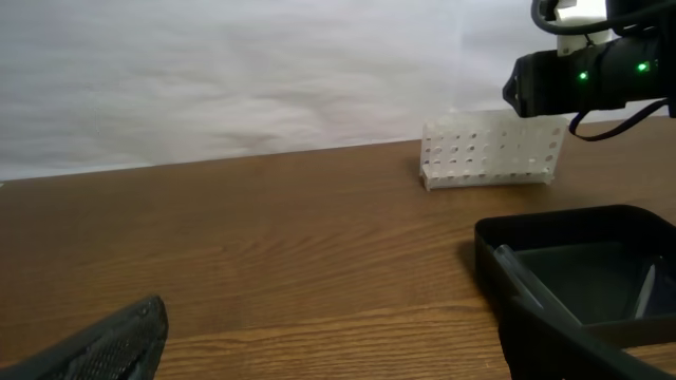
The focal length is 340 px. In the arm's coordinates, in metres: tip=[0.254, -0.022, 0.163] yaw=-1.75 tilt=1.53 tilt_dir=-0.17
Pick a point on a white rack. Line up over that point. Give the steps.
White rack: pixel (487, 147)
Spot straight below the gripper: below the picture
Error right in the picture ≈ 0.180 m
Error up in the picture ≈ 0.379 m
Picture right, in the arm's axes = (cos(yaw), sin(yaw)) = (cos(-1.75), sin(-1.75)) = (-0.178, -0.984)
Picture up, in the arm's axes = (-sin(yaw), cos(yaw)) = (0.984, -0.178)
Move = error right · picture right + error up · picture up = 0.180 · (-0.178, -0.984) + 0.379 · (0.984, -0.178) = (0.341, -0.245) m
New position = tip + move = (0.254, -0.022) + (0.341, -0.245) = (0.595, -0.267) m
Distance to move = √(0.341² + (-0.245)²) = 0.420 m
Lined up before moving (within 0.02 m)? 0.420 ≥ 0.02, so no
